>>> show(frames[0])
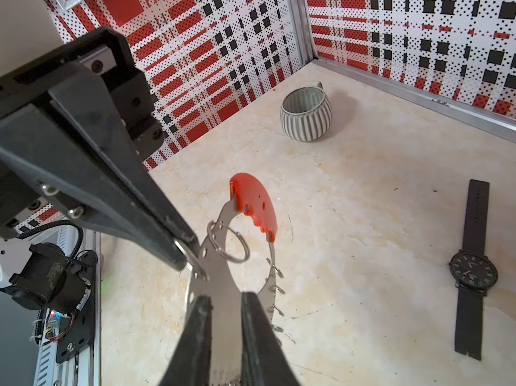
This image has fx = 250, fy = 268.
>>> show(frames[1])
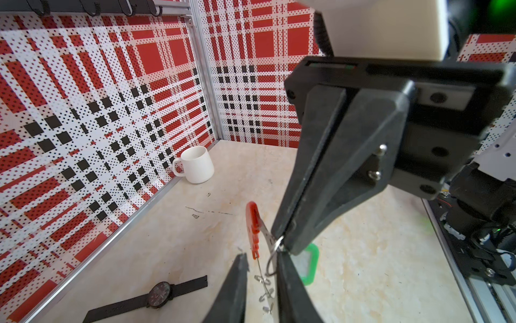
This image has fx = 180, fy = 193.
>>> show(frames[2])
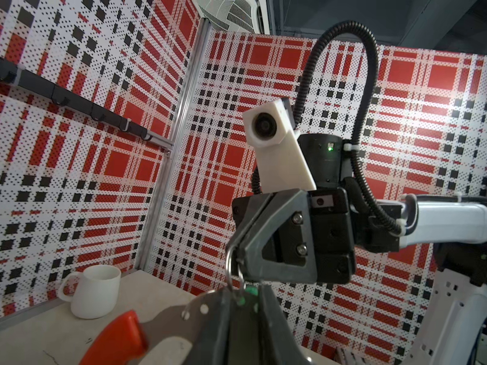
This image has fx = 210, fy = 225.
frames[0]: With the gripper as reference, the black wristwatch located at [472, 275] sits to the right.
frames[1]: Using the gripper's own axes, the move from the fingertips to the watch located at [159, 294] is 191 mm to the left, 277 mm down and 135 mm forward.
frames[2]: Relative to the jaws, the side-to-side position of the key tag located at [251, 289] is 4 mm to the right.
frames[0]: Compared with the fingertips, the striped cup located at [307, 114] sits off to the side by 156 mm to the right.
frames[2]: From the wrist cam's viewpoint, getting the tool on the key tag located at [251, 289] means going up.
